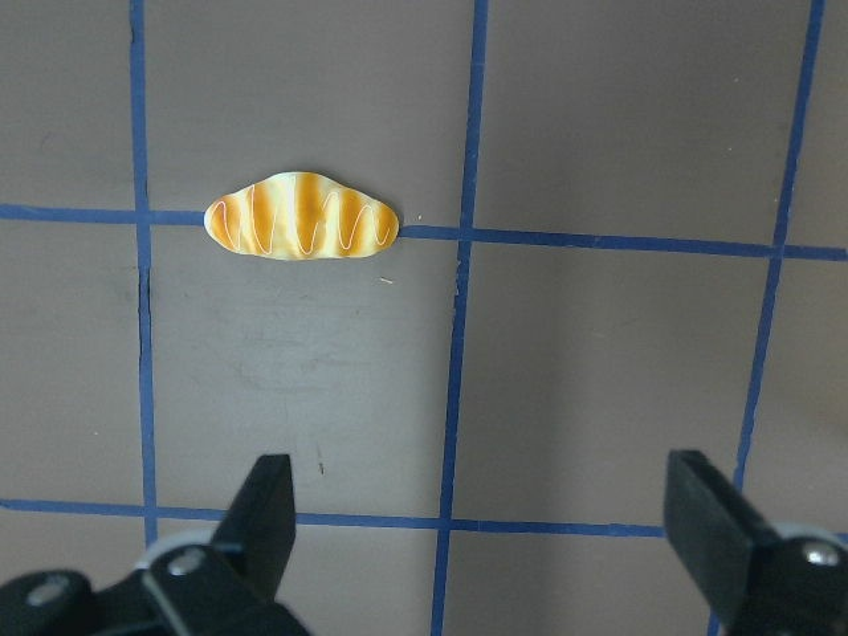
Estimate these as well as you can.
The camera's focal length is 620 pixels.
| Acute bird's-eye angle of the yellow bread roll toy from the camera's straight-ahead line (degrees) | 89 |
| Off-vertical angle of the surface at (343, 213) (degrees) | 72 |
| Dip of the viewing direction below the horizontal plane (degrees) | 78 |
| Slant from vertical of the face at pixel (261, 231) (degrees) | 84 |
